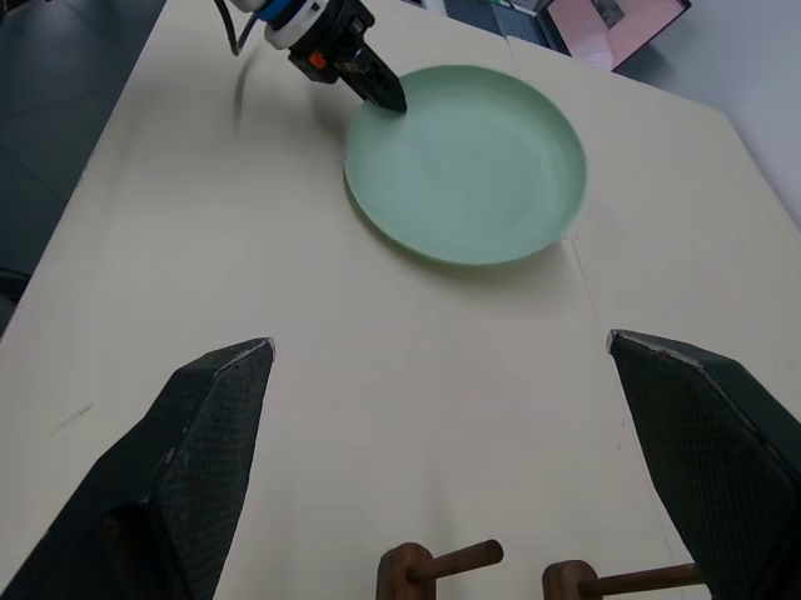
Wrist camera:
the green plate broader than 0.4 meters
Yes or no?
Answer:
no
